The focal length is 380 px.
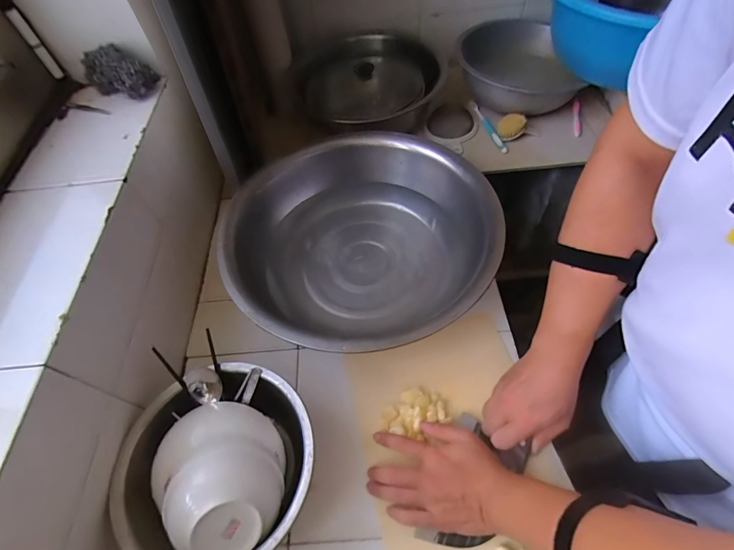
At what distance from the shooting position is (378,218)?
0.69 m

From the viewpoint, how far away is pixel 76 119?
56.3 cm

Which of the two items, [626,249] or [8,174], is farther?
[8,174]

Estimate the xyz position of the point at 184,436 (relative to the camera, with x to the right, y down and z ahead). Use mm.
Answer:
(-209, 186, 432)

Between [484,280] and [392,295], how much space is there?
0.17 meters

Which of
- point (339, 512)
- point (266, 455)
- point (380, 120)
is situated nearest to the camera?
point (266, 455)

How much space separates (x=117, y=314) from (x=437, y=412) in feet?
1.52

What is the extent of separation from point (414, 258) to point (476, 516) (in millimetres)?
369

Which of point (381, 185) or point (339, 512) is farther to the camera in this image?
point (381, 185)

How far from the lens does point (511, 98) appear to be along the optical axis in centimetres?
77.3

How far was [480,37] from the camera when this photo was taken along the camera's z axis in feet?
2.75

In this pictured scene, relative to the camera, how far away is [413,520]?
1.404 feet

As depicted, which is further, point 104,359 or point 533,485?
point 104,359

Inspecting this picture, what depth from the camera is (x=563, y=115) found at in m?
0.81

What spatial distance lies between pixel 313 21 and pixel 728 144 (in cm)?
83.4

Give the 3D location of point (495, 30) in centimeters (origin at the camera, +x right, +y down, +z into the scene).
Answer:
(29.0, -55.4, 85.0)

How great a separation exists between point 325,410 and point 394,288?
214 mm

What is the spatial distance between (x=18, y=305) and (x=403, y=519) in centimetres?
56.2

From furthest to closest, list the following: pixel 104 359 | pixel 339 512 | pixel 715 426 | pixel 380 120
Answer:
pixel 380 120 > pixel 104 359 > pixel 339 512 > pixel 715 426

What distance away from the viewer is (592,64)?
0.72m

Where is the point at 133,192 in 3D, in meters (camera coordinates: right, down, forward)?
(-0.309, -0.109, 0.497)

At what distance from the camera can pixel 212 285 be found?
670 mm

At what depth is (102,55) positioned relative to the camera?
54.0 centimetres
